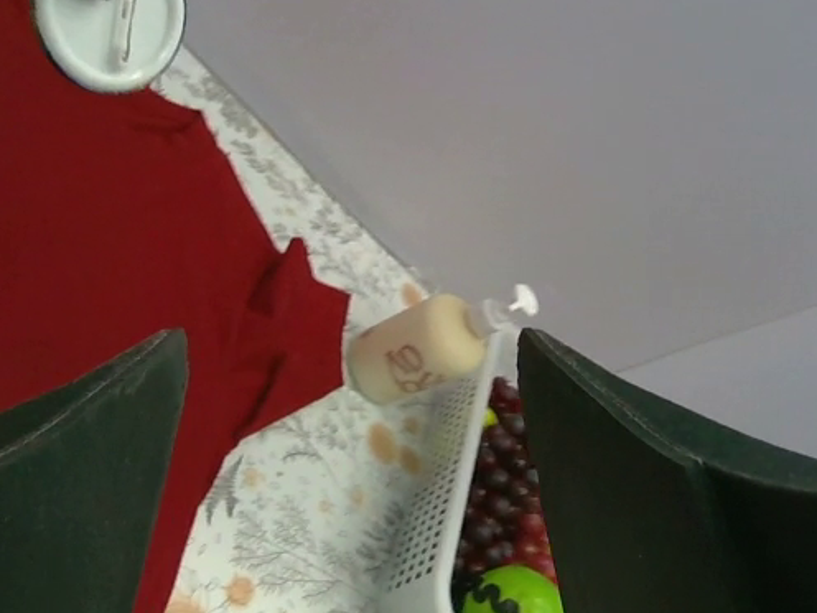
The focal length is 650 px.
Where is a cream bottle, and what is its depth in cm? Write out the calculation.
Location: (427, 345)
Edges: (352, 384), (534, 293)
Size in the image = √((534 − 352)² + (384 − 293)²) = 203 px
Physical size ≈ 19.5 cm
Depth = focal length × physical size ÷ size in the image = 650 × 19.5 ÷ 203 = 62.4 cm
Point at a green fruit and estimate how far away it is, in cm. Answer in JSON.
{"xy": [511, 612], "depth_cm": 46.8}
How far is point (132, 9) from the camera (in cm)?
16.8
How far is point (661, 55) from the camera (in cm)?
60.3
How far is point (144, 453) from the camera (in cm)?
11.9
